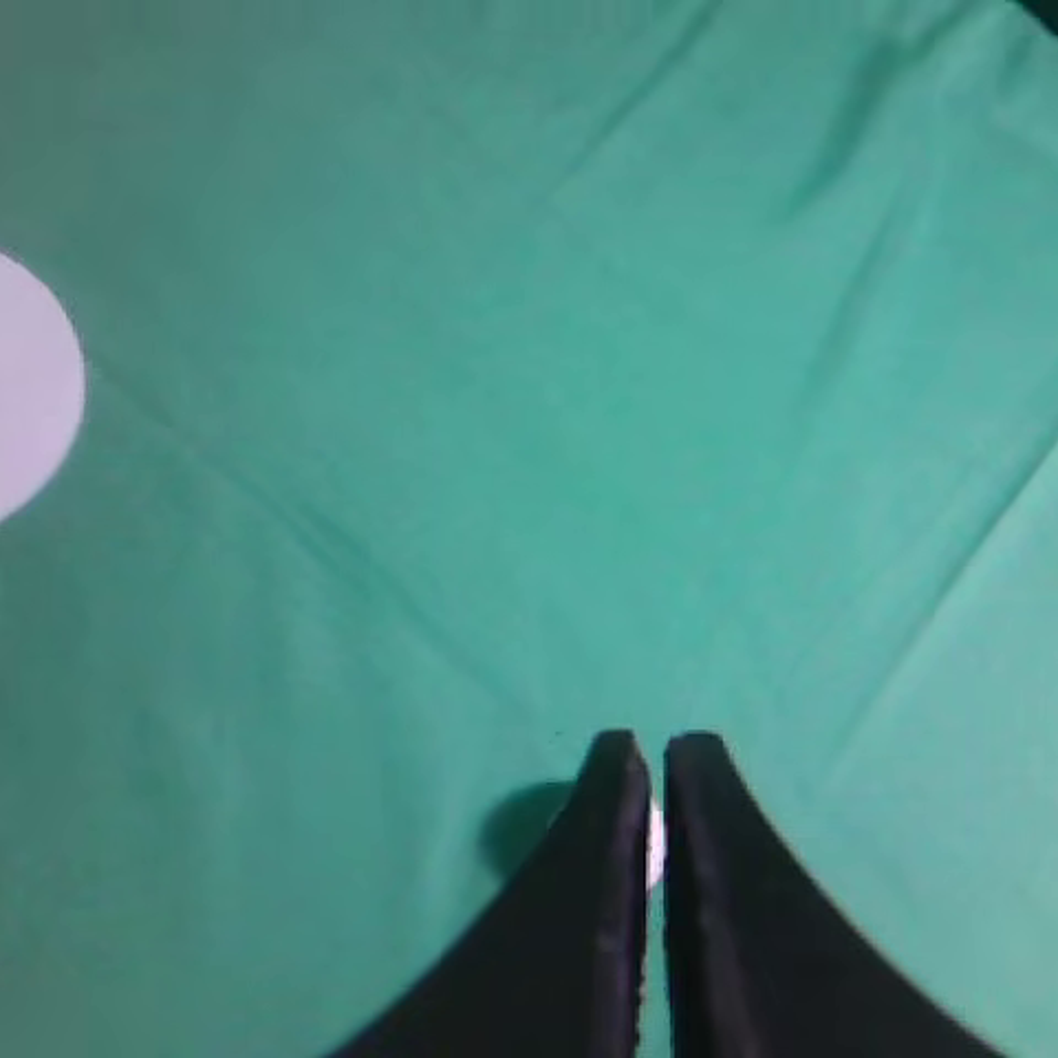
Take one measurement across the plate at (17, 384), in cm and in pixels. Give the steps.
Real size ≈ 10.4 cm
Opposite edges: (17, 261), (17, 512)
Size in pixels = 512 − 261 = 251 px
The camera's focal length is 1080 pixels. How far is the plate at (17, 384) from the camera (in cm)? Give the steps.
Distance from the camera = focal length × real size / size in pixels = 1080 × 10.4 / 251 = 44.7 cm
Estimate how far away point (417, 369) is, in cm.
44.1
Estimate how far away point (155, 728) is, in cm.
39.8
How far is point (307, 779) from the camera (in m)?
0.39
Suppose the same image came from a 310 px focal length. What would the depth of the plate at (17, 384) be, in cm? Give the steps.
Distance from the camera = focal length × real size / size in pixels = 310 × 10.4 / 251 = 12.8 cm
